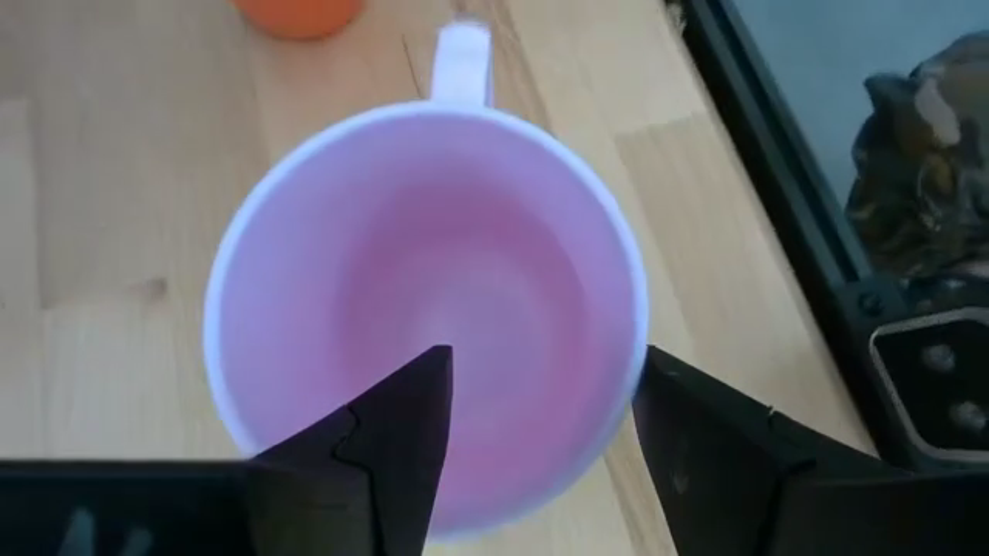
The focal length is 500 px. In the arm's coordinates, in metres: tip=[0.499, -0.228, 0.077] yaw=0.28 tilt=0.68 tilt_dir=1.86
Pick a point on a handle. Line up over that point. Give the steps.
Handle: pixel (461, 54)
Where the gripper would land: (535, 389)
Gap right in the picture ≈ -0.020 m
Gap up in the picture ≈ 0.079 m
Picture right, in the arm's axes = (cos(yaw), sin(yaw)) = (cos(0.28), sin(0.28)) = (0.961, 0.276)
Picture up, in the arm's axes = (-sin(yaw), cos(yaw)) = (-0.276, 0.961)
Move = gap right × picture right + gap up × picture up = -0.020 × (0.961, 0.276) + 0.079 × (-0.276, 0.961) = (-0.041, 0.070) m
Target = tip + move = (0.499, -0.228) + (-0.041, 0.070) = (0.458, -0.158) m
Length of the move = √((-0.041)² + 0.070²) = 0.081 m
Lined up already (within 0.02 m)? 0.081 ≥ 0.02, so no
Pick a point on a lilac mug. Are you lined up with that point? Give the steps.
Lilac mug: pixel (425, 294)
Where the gripper would land: (535, 389)
Gap right in the picture ≈ -0.033 m
Gap up in the picture ≈ 0.029 m
Picture right, in the arm's axes = (cos(yaw), sin(yaw)) = (cos(0.28), sin(0.28)) = (0.961, 0.276)
Picture up, in the arm's axes = (-sin(yaw), cos(yaw)) = (-0.276, 0.961)
Move = gap right × picture right + gap up × picture up = -0.033 × (0.961, 0.276) + 0.029 × (-0.276, 0.961) = (-0.040, 0.019) m
Target = tip + move = (0.499, -0.228) + (-0.040, 0.019) = (0.459, -0.209) m
Length of the move = √((-0.040)² + 0.019²) = 0.044 m
Lined up (within 0.02 m)? 0.044 ≥ 0.02, so no
